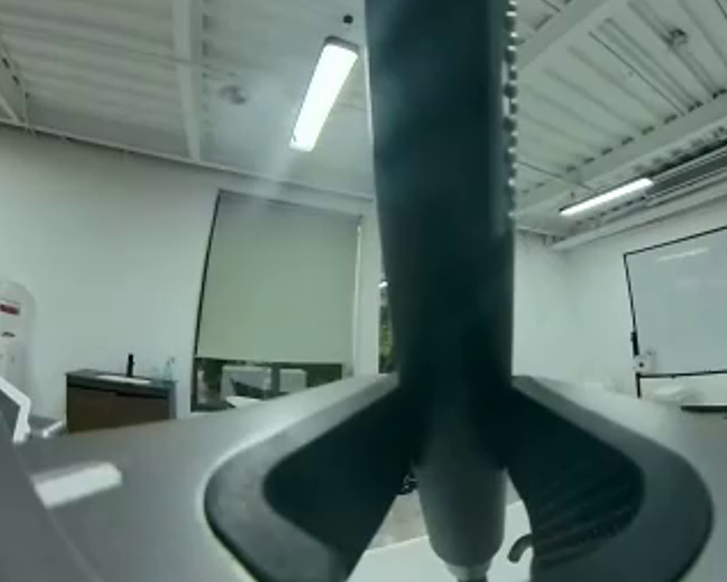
(1) pixel (308, 129) further from lens than pixel (340, 351)
(Y/N)
Solution: N
(2) pixel (198, 108) further from lens than pixel (567, 99)
(Y/N)
Solution: Y
(3) pixel (237, 156) further from lens than pixel (553, 211)
(Y/N)
Solution: N
(4) distance camera pixel (333, 168)
[metres]
Solution: 3.37 m
